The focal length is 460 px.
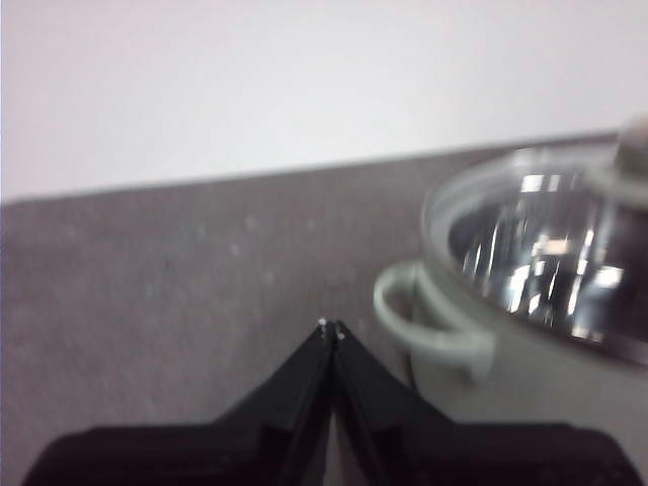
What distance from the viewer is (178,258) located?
540 mm

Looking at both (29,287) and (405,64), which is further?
(405,64)

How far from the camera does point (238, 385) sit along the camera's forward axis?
0.359 metres

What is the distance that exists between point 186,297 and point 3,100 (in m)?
0.468

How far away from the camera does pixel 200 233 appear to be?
591 mm

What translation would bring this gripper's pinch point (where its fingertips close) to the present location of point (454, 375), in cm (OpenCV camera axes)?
(6.4, 4.1, 10.6)

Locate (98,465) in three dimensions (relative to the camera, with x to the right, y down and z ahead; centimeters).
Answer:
(-2.6, 2.5, 5.2)

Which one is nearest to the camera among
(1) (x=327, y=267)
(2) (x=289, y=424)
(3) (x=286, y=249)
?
(2) (x=289, y=424)

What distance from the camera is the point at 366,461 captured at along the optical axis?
0.259 feet

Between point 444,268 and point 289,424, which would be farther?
point 444,268

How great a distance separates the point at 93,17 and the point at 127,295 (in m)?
0.413

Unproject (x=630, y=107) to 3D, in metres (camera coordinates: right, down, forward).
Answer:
(0.526, -0.240, 0.813)

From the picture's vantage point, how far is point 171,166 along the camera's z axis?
0.753 meters

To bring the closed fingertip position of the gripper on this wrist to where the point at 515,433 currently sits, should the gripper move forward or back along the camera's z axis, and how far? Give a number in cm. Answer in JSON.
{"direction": "back", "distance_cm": 7.7}

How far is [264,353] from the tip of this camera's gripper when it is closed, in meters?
0.270

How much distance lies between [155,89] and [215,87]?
8.8cm

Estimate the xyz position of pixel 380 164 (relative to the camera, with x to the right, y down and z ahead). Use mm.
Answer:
(80, -131, 761)

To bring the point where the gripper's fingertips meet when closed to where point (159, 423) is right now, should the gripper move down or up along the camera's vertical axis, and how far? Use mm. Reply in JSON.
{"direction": "down", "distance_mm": 103}

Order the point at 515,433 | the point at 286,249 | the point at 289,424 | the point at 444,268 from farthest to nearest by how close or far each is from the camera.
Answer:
the point at 286,249
the point at 444,268
the point at 289,424
the point at 515,433

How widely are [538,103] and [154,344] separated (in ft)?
2.336

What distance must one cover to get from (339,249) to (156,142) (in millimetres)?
390

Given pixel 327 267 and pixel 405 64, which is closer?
pixel 327 267

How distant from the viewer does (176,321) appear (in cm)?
43.7

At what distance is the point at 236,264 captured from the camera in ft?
1.703

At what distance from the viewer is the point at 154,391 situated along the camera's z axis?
0.362m

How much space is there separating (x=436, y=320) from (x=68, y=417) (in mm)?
287

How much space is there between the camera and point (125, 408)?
0.348 meters
